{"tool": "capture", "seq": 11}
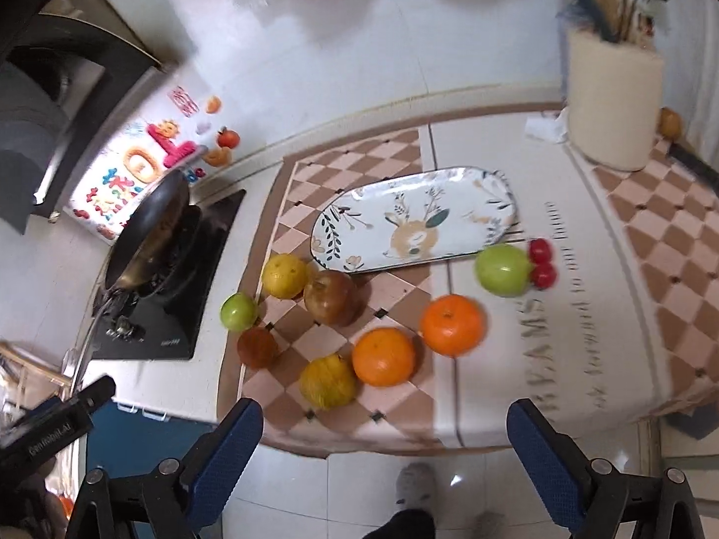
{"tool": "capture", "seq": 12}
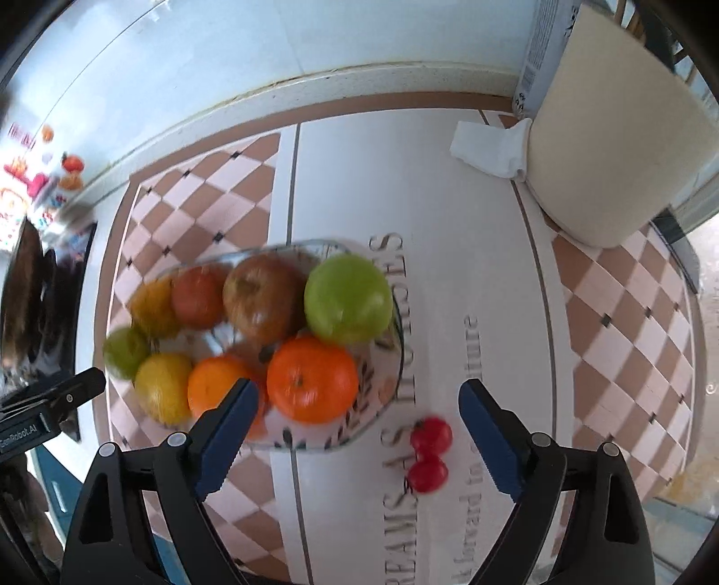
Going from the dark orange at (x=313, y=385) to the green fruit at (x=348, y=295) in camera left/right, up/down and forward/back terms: 2.1 cm to the right, 5.3 cm up and 0.7 cm back.
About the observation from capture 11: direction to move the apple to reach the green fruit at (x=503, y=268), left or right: right
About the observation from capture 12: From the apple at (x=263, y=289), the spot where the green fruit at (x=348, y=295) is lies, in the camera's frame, 5.5 cm to the right, 0.5 cm down and 1.6 cm back.
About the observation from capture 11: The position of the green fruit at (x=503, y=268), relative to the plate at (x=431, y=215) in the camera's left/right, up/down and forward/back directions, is 5.3 cm to the right, 8.4 cm down and 10.5 cm back.
